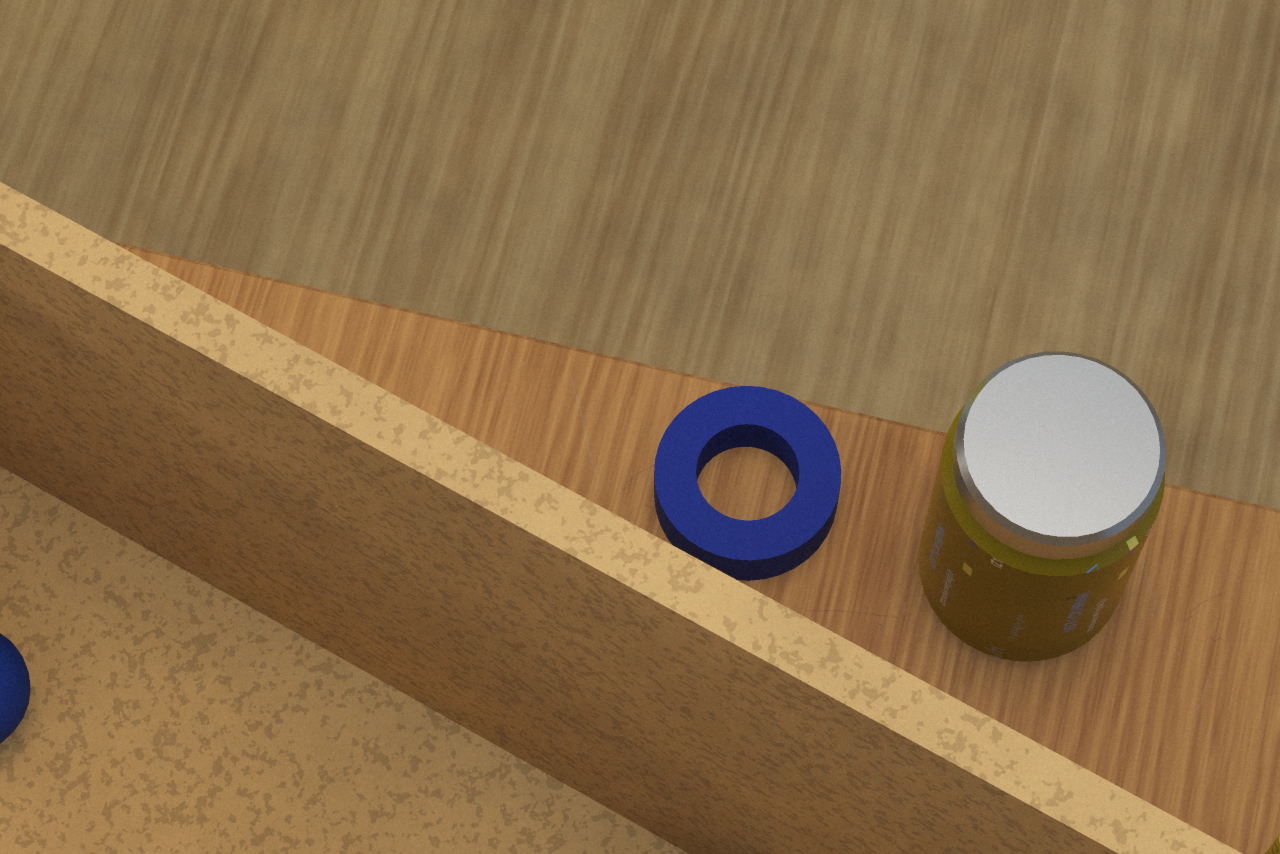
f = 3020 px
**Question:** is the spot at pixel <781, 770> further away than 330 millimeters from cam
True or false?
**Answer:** true

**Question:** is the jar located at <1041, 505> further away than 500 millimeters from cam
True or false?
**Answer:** true

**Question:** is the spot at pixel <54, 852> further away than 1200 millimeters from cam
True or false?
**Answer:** false

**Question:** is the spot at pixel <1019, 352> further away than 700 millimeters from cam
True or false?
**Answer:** true

